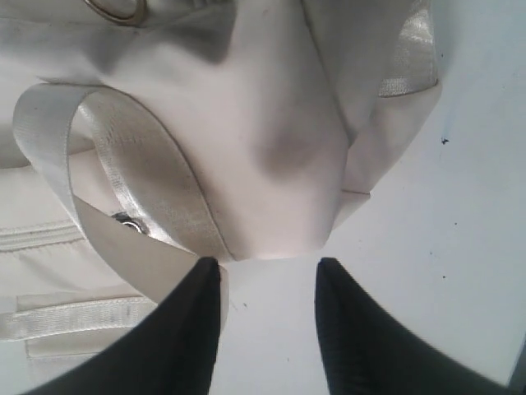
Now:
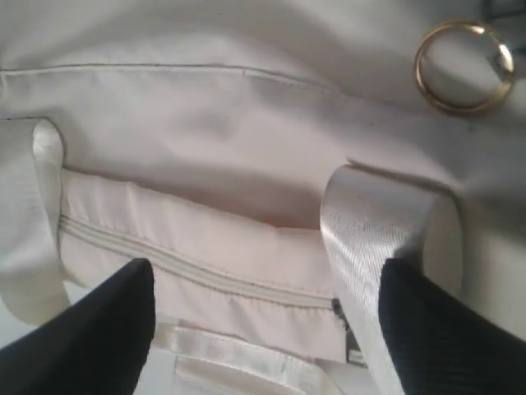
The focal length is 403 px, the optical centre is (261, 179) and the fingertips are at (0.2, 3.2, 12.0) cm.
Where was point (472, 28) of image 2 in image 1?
out of view
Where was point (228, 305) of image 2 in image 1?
[21, 262]
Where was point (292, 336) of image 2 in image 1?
[98, 271]
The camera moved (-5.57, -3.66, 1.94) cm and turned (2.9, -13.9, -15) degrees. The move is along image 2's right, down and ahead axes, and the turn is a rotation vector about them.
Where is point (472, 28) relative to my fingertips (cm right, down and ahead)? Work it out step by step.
Same point in image 1: out of view, so can't triangulate
Depth by eye ≈ 12.9 cm
Right of the camera = (x - centre x) × depth / focal length = (472 - 261) × 12.9 / 403 = 6.8 cm
Down from the camera = (y - centre y) × depth / focal length = (28 - 179) × 12.9 / 403 = -4.8 cm
Offset = (right, down, depth) - fingertips = (6.8, -4.8, 12.9) - (0.2, 3.2, 12.0) = (6.6, -8.0, 0.9) cm
Between the fingers? no
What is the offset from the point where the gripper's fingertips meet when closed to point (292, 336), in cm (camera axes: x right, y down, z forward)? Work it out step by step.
Same point in image 1: (98, 271)
Lens distortion: small
With the camera's turn undone = (98, 271) rotated by (-2.9, 13.9, 15) degrees = (182, 255)
Shift in x = 182 - 292 = -110 px
Pixels from centre = 182 - 261 = -79 px
Depth = (focal length × move right - pixels from centre × move ahead) / shift = (403 × (-5.57) - (-79) × 1.94) / (-110) = (-2244.71 - (-153.26)) / (-110) = -2091.45 / (-110) = 19.0 cm
Right of the camera = (x - centre x) × depth / focal length = (292 - 261) × 19.0 / 403 = 1.5 cm
Down from the camera = (y - centre y) × depth / focal length = (336 - 179) × 19.0 / 403 = 7.4 cm
Offset = (right, down, depth) - fingertips = (1.5, 7.4, 19.0) - (0.2, 3.2, 12.0) = (1.3, 4.2, 7.0) cm
Between the fingers? no
